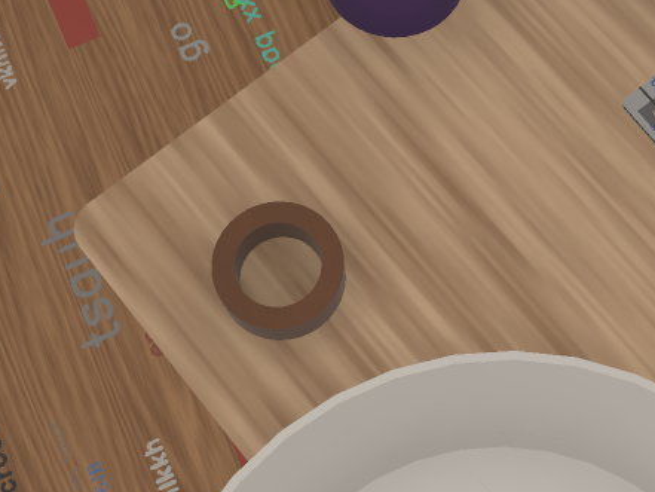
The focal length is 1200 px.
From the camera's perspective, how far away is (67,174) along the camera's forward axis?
0.477 metres

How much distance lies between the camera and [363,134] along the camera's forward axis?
475 mm

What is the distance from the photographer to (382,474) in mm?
433

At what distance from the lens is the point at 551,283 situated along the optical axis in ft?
1.491

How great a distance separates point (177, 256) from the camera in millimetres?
465
